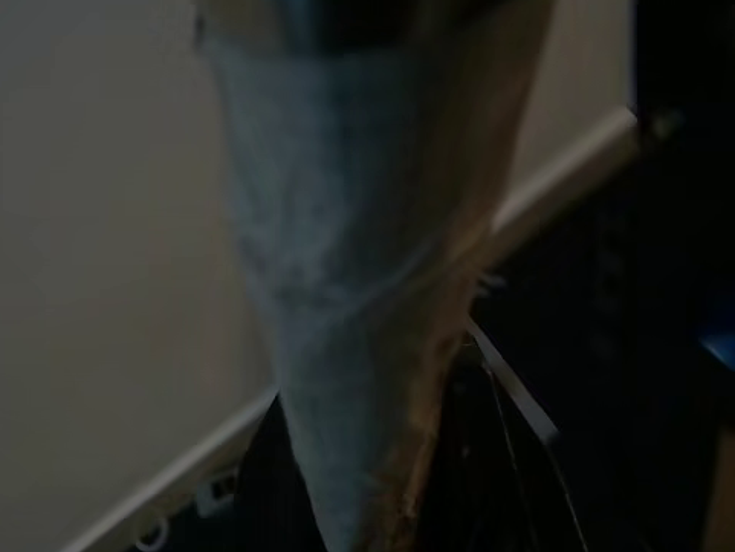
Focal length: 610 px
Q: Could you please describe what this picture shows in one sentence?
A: A dim, blurry indoor view of a large, tapering, greyish object with a creased surface and a brownish right side, in front of a plain wall with a pale baseboard, with dark objects and thin cables around it.
Q: Please tell me the depth of the point at (349,343) as seen from the camera. Answer in cm.
A: 6.0 cm
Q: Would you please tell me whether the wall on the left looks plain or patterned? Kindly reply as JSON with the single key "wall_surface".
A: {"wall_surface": "plain"}
Q: Now find how far the point at (281,477) is from the point at (343,337). Answer in cm.
A: 2.1 cm
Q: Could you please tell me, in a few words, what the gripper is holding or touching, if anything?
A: Unclear; no gripper fingers can be made out
Q: Can you tell how far the point seen at (359,335) is from the camera? Answer in cm.
A: 6.0 cm
